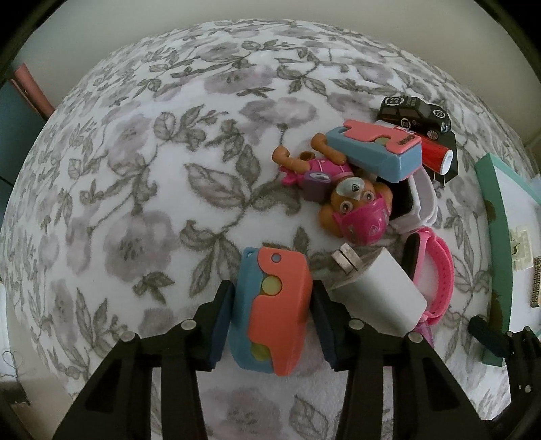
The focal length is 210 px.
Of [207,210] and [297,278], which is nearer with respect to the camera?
[297,278]

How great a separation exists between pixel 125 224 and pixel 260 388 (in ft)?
0.517

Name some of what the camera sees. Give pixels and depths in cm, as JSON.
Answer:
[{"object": "white charger", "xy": [379, 298], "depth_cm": 8.4}, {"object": "black toy car", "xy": [414, 113], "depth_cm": 12.1}]

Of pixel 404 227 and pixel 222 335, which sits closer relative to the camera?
pixel 222 335

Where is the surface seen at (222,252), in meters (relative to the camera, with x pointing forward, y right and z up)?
(0.132, -0.030, -0.013)

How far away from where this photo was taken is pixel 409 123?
13.1 cm

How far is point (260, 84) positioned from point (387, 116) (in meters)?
0.131

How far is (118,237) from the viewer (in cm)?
13.7

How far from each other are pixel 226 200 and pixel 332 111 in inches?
5.08

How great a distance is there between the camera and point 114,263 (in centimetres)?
13.1

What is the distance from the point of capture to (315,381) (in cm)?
10.8

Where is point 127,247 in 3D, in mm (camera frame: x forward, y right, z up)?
(135, -111, -11)

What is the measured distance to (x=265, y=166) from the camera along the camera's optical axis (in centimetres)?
14.9

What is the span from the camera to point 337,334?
0.241 feet

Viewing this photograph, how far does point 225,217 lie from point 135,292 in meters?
0.089

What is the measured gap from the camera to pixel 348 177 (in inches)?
4.45

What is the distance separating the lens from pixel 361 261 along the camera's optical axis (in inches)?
4.24

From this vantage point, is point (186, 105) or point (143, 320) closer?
point (143, 320)
